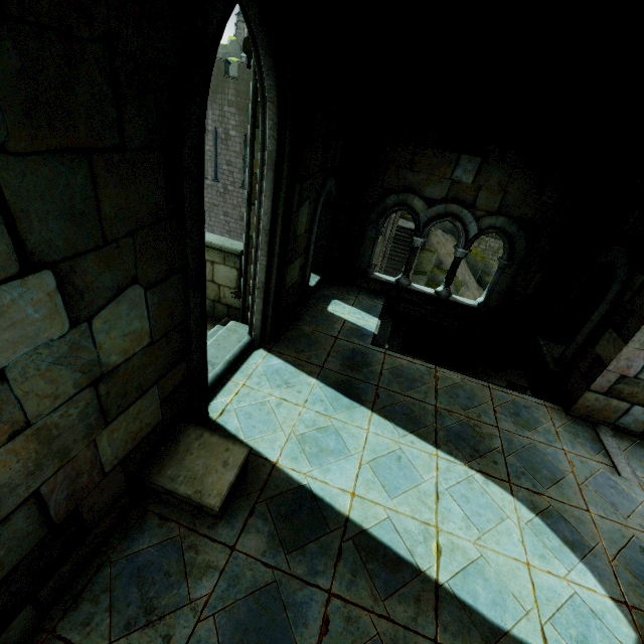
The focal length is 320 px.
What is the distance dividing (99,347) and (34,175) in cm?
106

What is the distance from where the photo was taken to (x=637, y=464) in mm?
4742

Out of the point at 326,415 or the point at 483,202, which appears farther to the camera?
the point at 483,202

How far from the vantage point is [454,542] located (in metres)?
3.36

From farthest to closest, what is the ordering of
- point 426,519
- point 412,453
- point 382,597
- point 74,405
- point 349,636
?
point 412,453 → point 426,519 → point 382,597 → point 349,636 → point 74,405

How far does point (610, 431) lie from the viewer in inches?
205

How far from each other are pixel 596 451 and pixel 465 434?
2067 millimetres

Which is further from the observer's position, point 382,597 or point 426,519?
point 426,519

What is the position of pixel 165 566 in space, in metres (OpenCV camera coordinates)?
(-1.35, 2.11, 2.78)

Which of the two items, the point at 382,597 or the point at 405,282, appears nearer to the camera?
the point at 382,597

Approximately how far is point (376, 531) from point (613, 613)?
232 cm

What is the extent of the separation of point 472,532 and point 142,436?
11.5 feet

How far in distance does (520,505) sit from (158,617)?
3891 mm

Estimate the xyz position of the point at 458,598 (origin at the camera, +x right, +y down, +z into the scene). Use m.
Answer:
(1.25, 2.54, 2.96)

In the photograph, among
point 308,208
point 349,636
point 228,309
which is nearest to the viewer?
point 349,636

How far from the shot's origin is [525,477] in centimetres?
420

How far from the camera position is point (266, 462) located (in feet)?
12.3

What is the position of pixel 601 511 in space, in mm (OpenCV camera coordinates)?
(3448, 2342, 3977)

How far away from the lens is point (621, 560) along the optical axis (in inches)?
138

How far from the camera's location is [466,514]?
3639 mm

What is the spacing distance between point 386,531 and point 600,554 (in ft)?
7.91

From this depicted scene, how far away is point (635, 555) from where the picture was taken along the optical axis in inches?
141

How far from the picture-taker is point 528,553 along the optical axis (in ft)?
11.2
